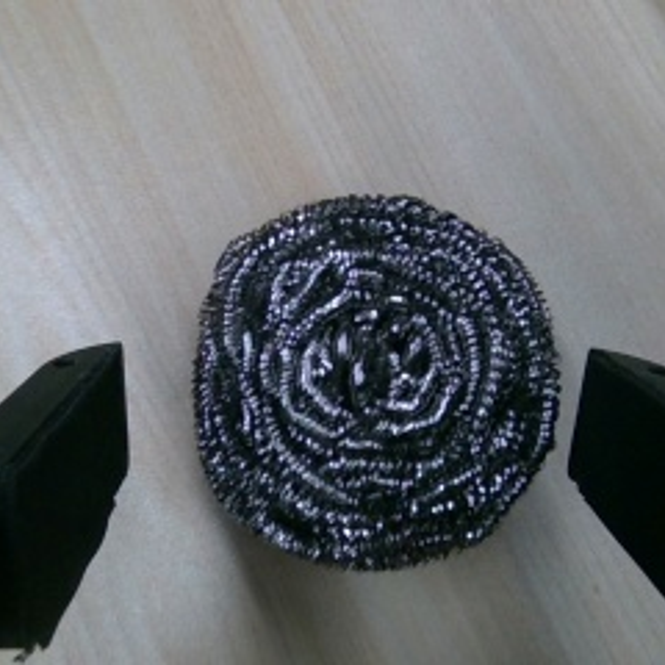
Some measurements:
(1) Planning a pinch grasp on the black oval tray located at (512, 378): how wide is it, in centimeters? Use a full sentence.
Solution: I'd need a view that shows the black oval tray, and this one doesn't.
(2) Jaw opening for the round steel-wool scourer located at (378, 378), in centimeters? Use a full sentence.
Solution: The breadth of the round steel-wool scourer located at (378, 378) is about 5.3 centimetres.
